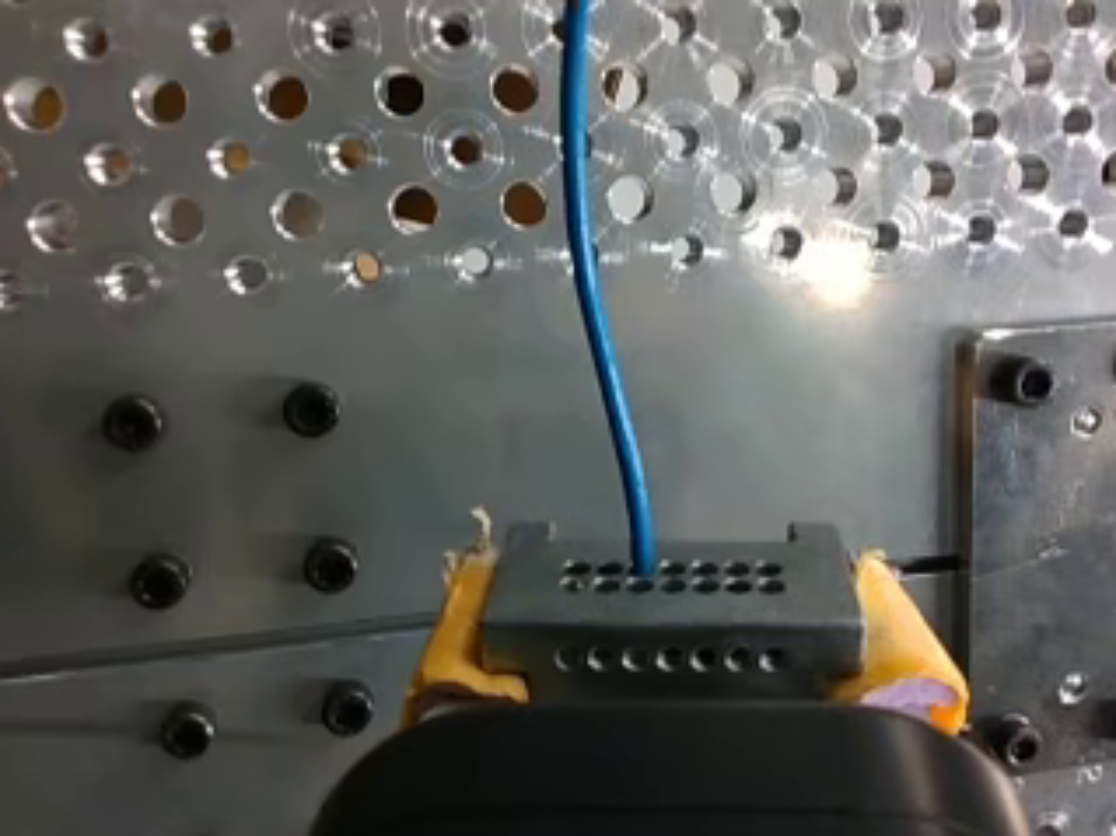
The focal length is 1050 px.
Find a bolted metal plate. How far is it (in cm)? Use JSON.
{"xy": [1075, 445], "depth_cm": 22.0}
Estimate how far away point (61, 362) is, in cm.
18.6
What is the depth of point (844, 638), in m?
0.110
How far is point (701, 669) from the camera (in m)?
0.110
